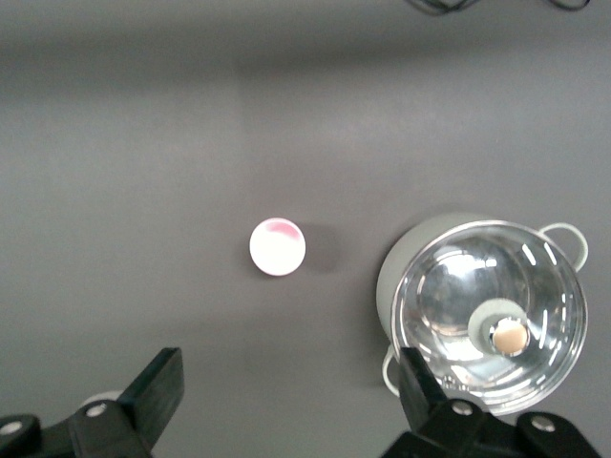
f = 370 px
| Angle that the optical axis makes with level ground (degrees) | 85° |
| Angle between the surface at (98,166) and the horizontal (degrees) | 0° |
